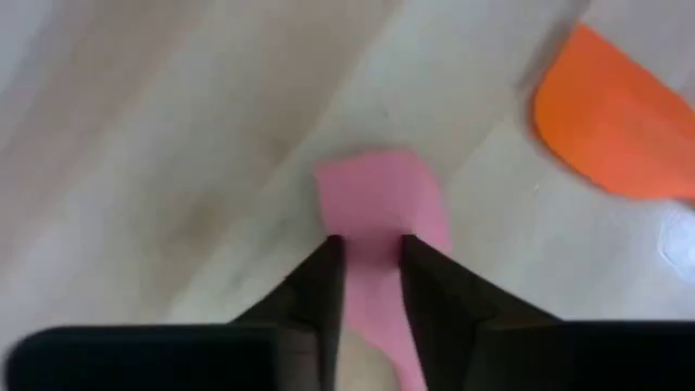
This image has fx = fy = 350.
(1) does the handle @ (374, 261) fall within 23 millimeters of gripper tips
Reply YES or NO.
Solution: YES
